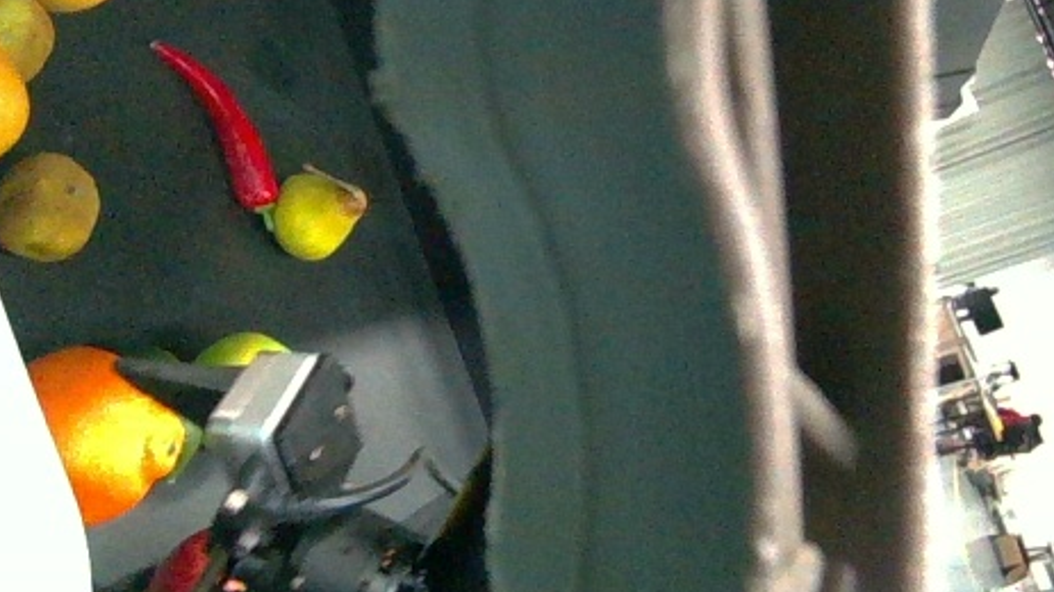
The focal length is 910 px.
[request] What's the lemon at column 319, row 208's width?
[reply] 6 centimetres
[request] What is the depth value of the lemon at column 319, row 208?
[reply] 74 centimetres
